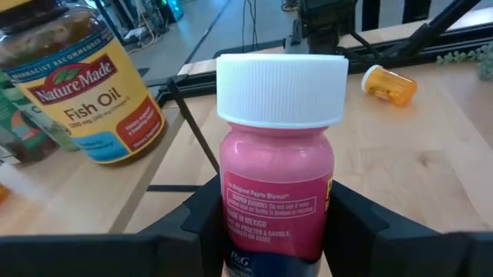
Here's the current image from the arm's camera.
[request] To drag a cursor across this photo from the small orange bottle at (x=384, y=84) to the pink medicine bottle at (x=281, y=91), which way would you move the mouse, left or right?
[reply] left
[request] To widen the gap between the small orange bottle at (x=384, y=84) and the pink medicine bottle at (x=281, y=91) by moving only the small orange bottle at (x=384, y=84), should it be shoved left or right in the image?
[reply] right
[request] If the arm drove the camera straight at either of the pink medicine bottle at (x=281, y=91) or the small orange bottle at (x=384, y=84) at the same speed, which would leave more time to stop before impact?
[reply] the small orange bottle
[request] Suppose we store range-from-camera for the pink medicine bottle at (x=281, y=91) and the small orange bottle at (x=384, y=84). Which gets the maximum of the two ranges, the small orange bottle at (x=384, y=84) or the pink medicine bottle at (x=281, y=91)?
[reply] the small orange bottle
